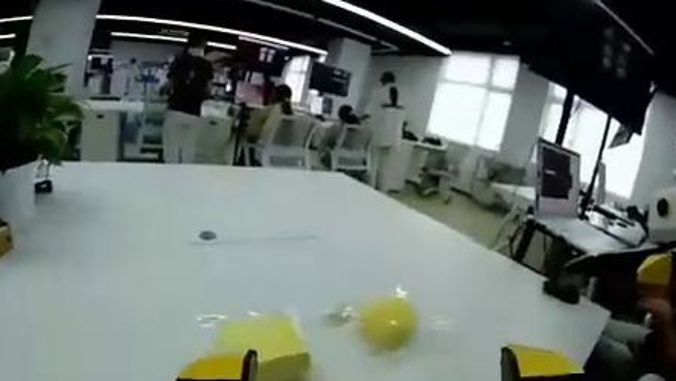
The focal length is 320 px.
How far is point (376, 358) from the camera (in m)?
0.37
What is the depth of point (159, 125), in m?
2.38
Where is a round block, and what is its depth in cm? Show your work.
Position in the image: (387, 320)
Edges: (361, 333), (417, 311)
Size in the image = √((417 - 361)² + (333 - 311)²) = 60 px
Physical size ≈ 8.2 cm
Depth = focal length × physical size / size in the image = 320 × 8.2 / 60 = 43.7 cm
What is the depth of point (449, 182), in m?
5.05
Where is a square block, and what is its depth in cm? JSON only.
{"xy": [264, 349], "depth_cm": 29.0}
